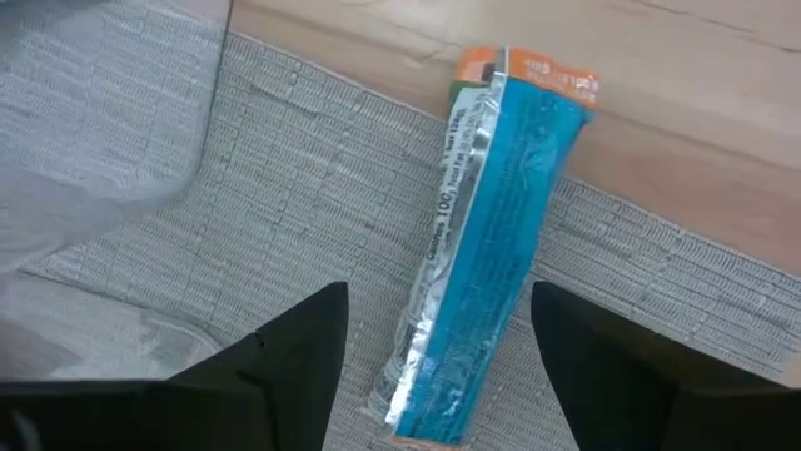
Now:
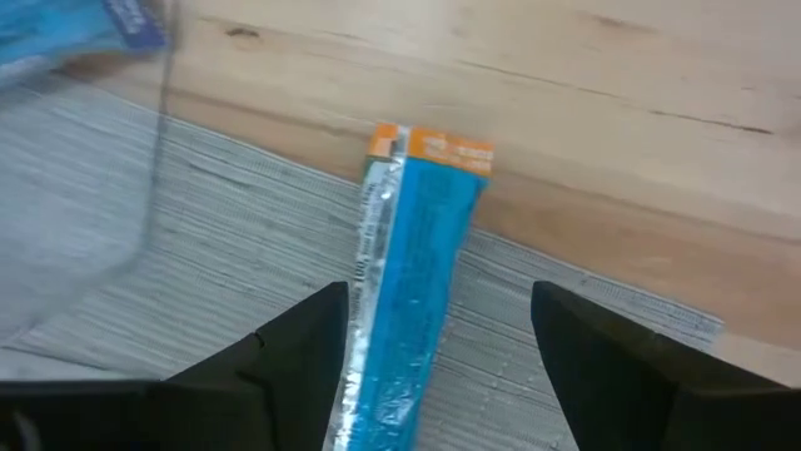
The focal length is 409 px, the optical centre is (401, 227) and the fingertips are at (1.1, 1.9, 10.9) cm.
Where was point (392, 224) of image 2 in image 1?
[486, 152]
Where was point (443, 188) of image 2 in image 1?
[545, 117]
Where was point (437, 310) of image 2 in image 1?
[525, 254]
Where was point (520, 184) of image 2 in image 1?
[619, 127]
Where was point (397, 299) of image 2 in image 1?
[482, 240]
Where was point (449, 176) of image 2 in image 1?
[552, 103]
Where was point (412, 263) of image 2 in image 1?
[504, 199]
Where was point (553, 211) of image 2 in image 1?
[655, 159]
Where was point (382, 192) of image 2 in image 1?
[475, 117]
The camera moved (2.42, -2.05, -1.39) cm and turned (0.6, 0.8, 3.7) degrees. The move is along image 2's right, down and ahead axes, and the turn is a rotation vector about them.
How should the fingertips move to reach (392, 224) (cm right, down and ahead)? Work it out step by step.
Match in image 1: (486, 152)
Lens distortion: small
Corrected for the turn = (486, 152) rotated by (-0.6, -0.8, -3.7) degrees = (475, 151)
Disparity in x = 475 − 392 = 83 px
Pixels from centre = 475 − 401 = 74 px
Depth = (focal length × move right − pixels from centre × move ahead) / disparity = (409 × 2.42 − 74 × (-1.39)) / 83 = (989.78 − (-102.86)) / 83 = 1092.64 / 83 = 13.2 cm
Right of the camera = (x − centre x) × depth / focal length = (392 − 401) × 13.2 / 409 = -0.3 cm
Down from the camera = (y − centre y) × depth / focal length = (224 − 227) × 13.2 / 409 = -0.1 cm
Offset = (right, down, depth) − fingertips = (-0.3, -0.1, 13.2) − (1.1, 1.9, 10.9) = (-1.4, -2.0, 2.3) cm
Between the fingers? no
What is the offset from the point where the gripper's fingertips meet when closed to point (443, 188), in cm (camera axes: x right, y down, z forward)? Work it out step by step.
Match in image 1: (545, 117)
Lens distortion: small
Corrected for the turn = (545, 117) rotated by (-0.6, -0.8, -3.7) degrees = (531, 113)
Disparity in x = 531 − 443 = 88 px
Pixels from centre = 531 − 401 = 130 px
Depth = (focal length × move right − pixels from centre × move ahead) / disparity = (409 × 2.42 − 130 × (-1.39)) / 88 = (989.78 − (-180.7)) / 88 = 1170.48 / 88 = 13.3 cm
Right of the camera = (x − centre x) × depth / focal length = (443 − 401) × 13.3 / 409 = 1.4 cm
Down from the camera = (y − centre y) × depth / focal length = (188 − 227) × 13.3 / 409 = -1.3 cm
Offset = (right, down, depth) − fingertips = (1.4, -1.3, 13.3) − (1.1, 1.9, 10.9) = (0.3, -3.2, 2.4) cm
Between the fingers? no
